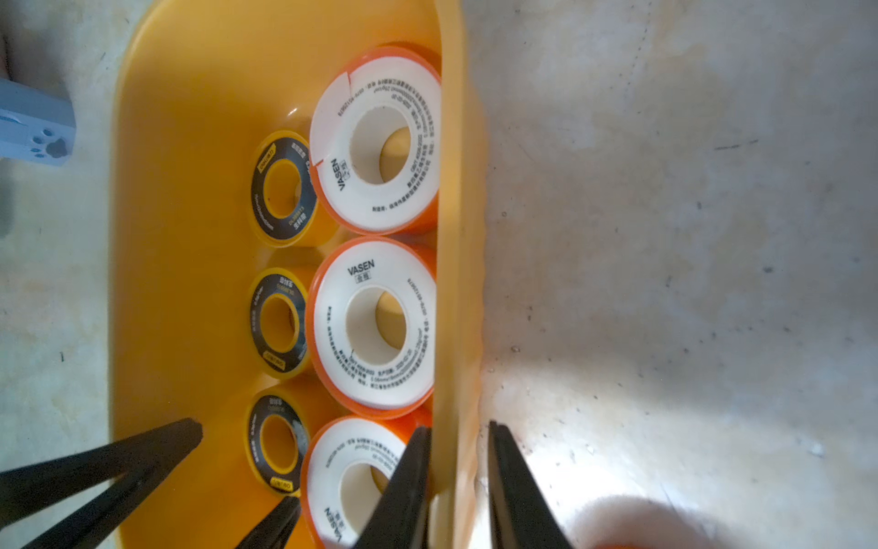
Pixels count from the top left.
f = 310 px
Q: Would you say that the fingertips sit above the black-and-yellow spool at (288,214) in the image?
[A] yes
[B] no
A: B
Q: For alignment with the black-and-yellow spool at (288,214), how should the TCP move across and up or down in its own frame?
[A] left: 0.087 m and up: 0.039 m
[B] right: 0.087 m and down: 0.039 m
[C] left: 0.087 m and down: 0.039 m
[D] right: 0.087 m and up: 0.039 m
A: A
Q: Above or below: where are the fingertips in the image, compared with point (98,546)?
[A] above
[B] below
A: A
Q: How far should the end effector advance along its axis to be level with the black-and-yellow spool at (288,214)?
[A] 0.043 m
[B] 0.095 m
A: B
